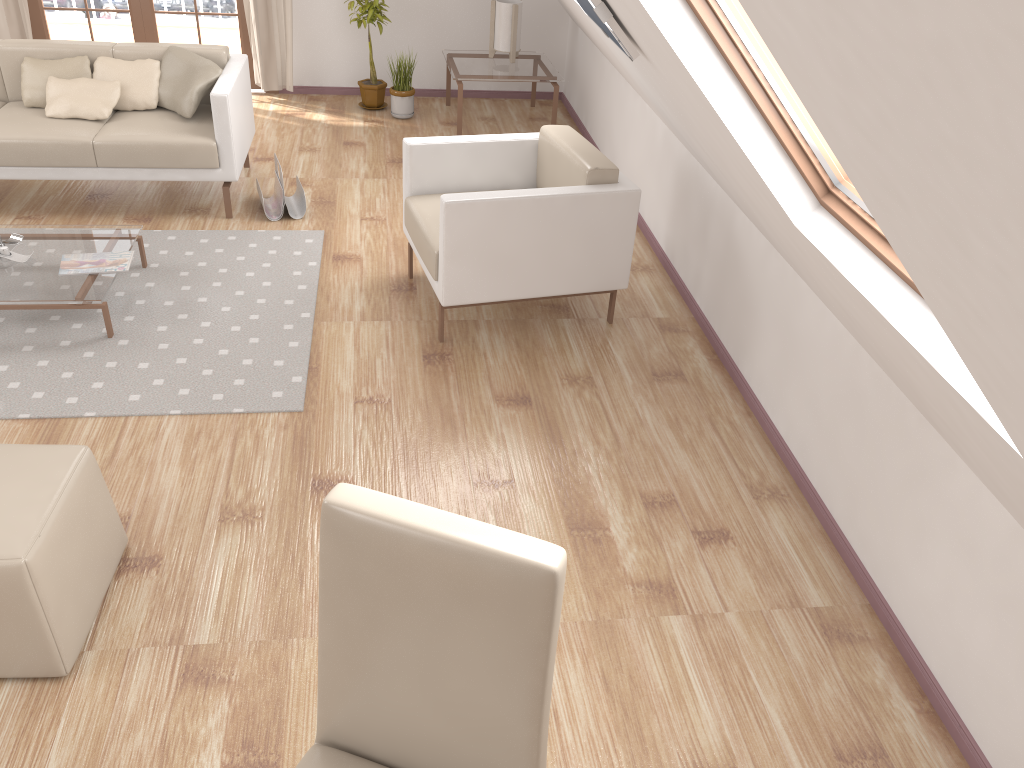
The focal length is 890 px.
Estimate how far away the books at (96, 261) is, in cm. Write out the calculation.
Opposite edges: (60, 264), (131, 261)
Physical size ≈ 29.3 cm
Size in the image = sqrt((131 - 60)^2 + (264 - 261)^2) = 71 px
Distance = focal length * physical size / size in the image = 890 * 29.3 / 71 = 367.3 cm
